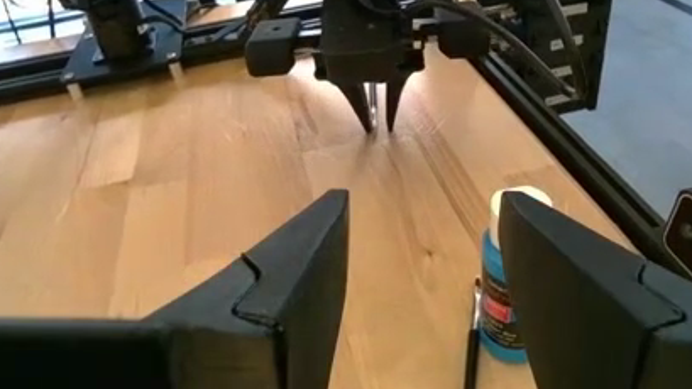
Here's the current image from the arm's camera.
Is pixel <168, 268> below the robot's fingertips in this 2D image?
Yes

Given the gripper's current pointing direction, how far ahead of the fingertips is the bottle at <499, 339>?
129 mm

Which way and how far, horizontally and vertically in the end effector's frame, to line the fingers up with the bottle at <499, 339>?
Right 55 mm, then down 147 mm

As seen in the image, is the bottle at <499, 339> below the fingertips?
Yes

